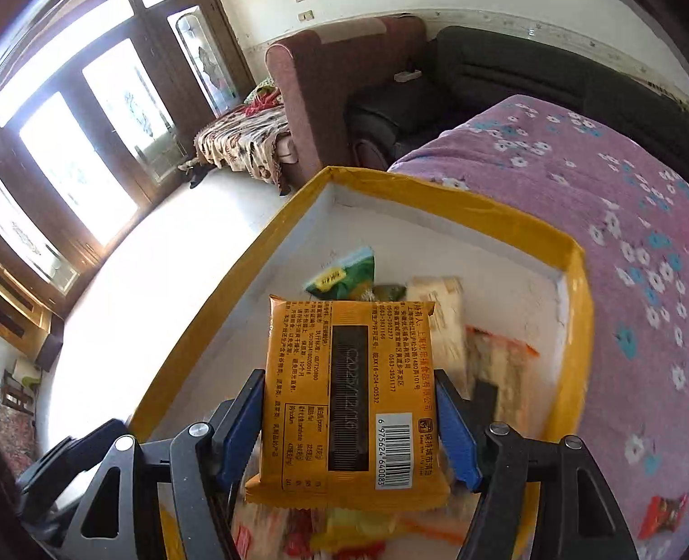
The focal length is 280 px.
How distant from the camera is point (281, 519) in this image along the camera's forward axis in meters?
0.097

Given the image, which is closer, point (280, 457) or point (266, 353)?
point (280, 457)

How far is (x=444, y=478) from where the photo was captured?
0.248 ft

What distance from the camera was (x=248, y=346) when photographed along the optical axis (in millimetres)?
187

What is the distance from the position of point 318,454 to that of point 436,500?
0.151 ft

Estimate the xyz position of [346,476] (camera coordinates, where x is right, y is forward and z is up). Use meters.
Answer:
(0.001, 0.078, -0.067)

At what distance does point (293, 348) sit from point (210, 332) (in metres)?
0.101

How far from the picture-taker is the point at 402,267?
0.203m

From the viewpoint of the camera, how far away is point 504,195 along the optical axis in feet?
0.752

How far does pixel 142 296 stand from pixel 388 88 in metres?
1.845

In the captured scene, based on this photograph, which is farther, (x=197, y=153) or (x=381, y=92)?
(x=197, y=153)

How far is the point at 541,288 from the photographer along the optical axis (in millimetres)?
172

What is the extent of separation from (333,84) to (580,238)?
116.0 centimetres

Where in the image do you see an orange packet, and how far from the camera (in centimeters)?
[349, 393], 9.6 centimeters

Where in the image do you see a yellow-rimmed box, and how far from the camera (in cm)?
[430,193], 20.2 cm

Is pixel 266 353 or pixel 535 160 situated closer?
pixel 266 353

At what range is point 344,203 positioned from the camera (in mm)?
245

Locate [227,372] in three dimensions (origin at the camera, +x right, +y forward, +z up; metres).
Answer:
(-0.083, 0.177, -0.064)

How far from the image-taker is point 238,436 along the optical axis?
71 mm
